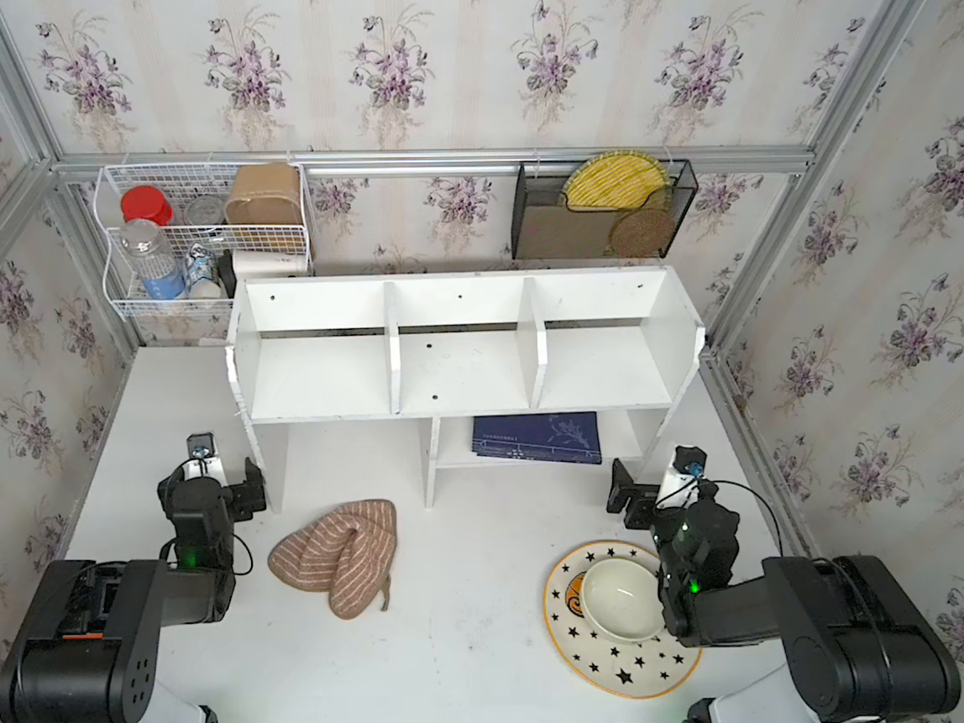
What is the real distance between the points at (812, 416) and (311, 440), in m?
0.863
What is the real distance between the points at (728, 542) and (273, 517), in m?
0.648
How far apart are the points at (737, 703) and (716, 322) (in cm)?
83.3
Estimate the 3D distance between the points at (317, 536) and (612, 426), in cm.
47.7
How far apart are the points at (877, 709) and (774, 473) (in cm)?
71.9
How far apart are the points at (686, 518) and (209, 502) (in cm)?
55.8
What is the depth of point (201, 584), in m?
0.664
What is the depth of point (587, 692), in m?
0.807
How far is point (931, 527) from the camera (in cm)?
81.4
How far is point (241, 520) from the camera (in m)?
0.871
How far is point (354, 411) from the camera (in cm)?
80.1
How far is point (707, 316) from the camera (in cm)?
124.8
